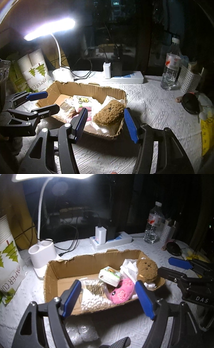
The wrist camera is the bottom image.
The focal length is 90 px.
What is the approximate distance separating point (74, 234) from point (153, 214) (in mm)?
382

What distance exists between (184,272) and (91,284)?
1.306 feet

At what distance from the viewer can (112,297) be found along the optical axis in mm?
189

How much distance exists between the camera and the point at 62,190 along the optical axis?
22.8 cm

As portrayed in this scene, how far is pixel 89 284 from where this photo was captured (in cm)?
19.3

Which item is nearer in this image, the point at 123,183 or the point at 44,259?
the point at 44,259

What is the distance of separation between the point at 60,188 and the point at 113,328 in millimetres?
458

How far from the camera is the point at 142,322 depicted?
0.551ft

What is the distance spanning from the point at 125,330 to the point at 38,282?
26.5 cm

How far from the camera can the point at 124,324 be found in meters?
0.164

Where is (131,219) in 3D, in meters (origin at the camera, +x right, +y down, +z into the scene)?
(0.149, -0.250, 0.484)

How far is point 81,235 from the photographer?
1.264 feet

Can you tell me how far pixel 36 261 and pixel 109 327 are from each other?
266 mm

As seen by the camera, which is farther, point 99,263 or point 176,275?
point 99,263

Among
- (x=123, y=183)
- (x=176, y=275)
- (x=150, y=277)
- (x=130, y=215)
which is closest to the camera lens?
(x=176, y=275)

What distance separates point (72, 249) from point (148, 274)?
0.948ft

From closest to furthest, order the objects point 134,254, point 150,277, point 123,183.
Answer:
point 150,277
point 134,254
point 123,183

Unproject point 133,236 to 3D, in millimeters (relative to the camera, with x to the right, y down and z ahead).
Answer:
(148, -132, 472)

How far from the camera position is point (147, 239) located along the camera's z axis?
0.436 meters

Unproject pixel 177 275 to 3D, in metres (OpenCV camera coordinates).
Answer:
(0.108, 0.023, 0.107)

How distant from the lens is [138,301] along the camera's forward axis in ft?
0.687

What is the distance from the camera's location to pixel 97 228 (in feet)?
1.047

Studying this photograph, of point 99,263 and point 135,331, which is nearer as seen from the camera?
point 135,331
